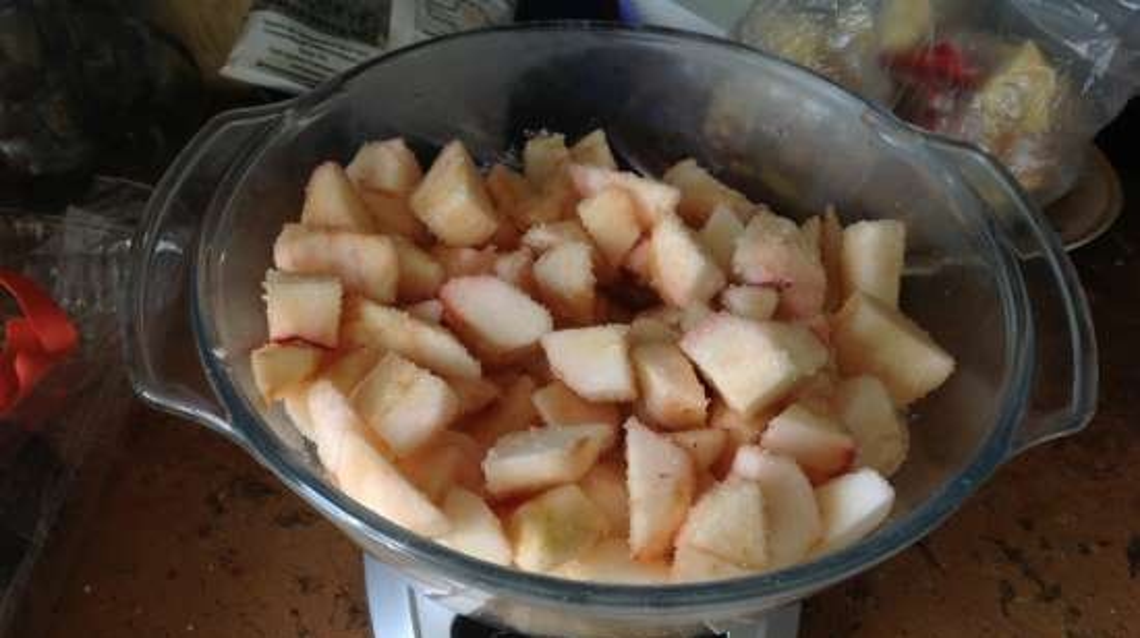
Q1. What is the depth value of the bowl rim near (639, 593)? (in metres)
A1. Around 0.486 metres.

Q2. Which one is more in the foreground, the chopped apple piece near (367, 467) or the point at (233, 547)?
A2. The chopped apple piece near (367, 467).

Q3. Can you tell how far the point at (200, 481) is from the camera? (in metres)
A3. Around 0.659 metres.

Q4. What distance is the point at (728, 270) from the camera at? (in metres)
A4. Around 0.612 metres.

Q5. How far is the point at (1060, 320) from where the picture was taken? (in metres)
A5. Around 0.588 metres.

